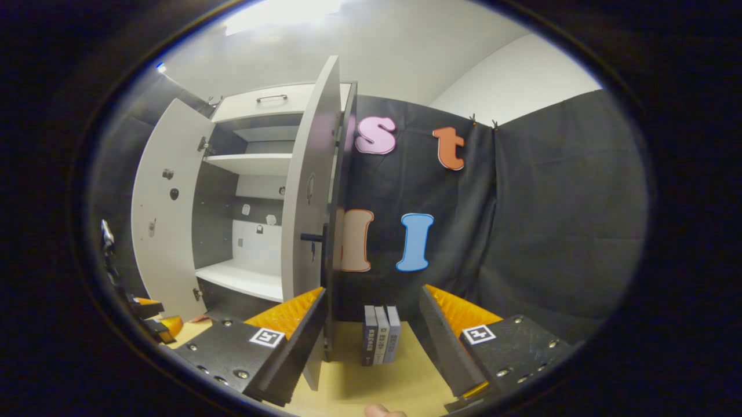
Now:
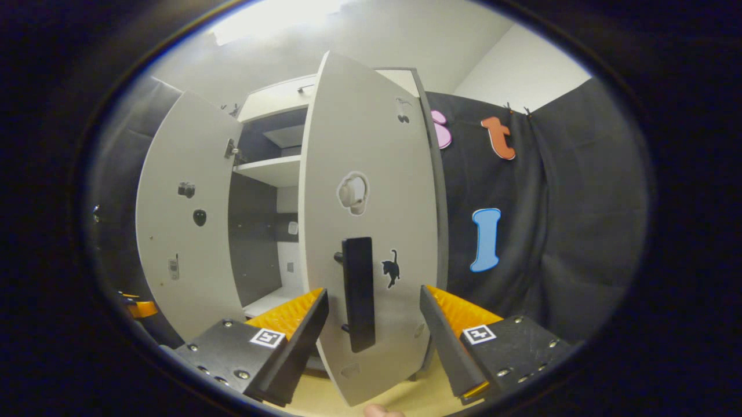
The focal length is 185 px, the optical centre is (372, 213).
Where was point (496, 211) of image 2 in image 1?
[429, 217]
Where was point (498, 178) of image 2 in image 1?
[439, 186]
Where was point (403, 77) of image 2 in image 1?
[345, 89]
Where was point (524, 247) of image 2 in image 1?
[459, 255]
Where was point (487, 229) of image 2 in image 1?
[417, 233]
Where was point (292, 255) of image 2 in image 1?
[243, 232]
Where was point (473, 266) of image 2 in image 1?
[399, 265]
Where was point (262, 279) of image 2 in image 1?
[215, 249]
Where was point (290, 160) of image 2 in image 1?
[241, 157]
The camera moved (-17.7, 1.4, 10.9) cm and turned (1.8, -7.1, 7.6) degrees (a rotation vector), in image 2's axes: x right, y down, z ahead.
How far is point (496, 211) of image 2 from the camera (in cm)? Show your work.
Match in image 1: (429, 217)
Lens distortion: too large to triangulate
Depth by eye ~ 68.8 cm
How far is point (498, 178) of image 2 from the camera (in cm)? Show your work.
Match in image 1: (439, 186)
Lens distortion: too large to triangulate
Depth by eye ~ 68.2 cm
